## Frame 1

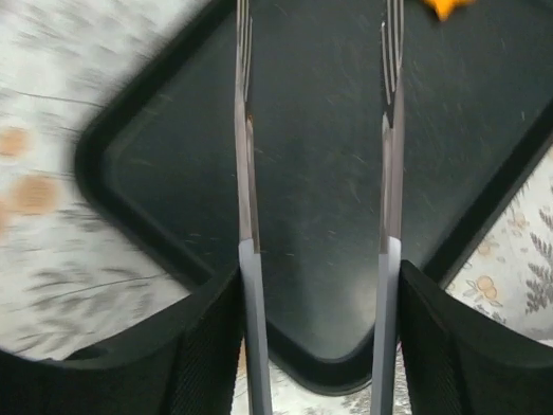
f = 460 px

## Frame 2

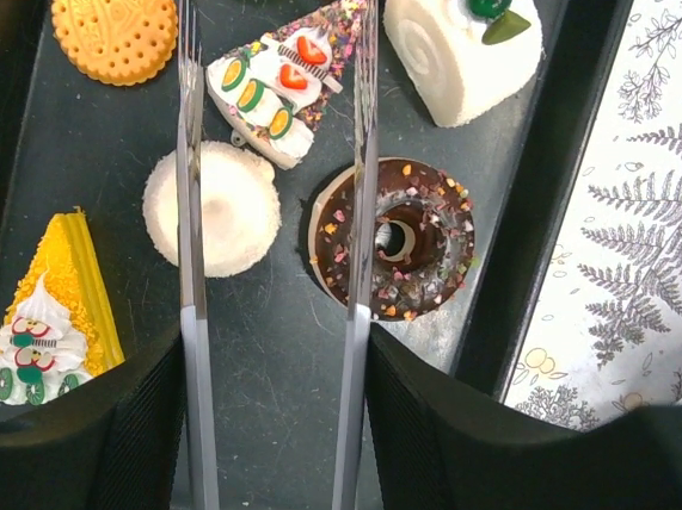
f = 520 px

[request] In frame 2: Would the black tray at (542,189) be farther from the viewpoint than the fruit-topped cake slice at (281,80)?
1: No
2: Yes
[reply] 2
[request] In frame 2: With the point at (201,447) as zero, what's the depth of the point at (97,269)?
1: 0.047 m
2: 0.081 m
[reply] 2
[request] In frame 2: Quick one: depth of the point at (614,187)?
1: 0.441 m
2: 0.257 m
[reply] 2
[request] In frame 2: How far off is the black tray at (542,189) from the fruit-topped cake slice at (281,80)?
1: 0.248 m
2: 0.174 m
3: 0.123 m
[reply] 3
